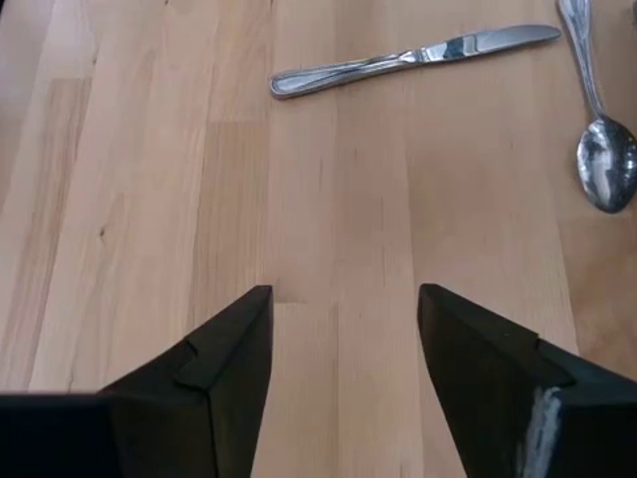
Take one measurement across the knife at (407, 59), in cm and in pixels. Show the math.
True size ≈ 21.5 cm
Edge pixels: (271, 87), (557, 29)
Apparent size = √((557 - 271)² + (87 - 29)²) = 292 px
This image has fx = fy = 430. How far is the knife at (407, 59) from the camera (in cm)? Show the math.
Depth = focal length · true size / apparent size = 430 · 21.5 / 292 = 31.7 cm
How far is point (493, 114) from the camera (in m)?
0.30
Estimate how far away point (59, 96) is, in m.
0.33
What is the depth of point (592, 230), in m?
0.27
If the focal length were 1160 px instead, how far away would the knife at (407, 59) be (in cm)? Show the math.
Depth = focal length · true size / apparent size = 1160 · 21.5 / 292 = 85.4 cm
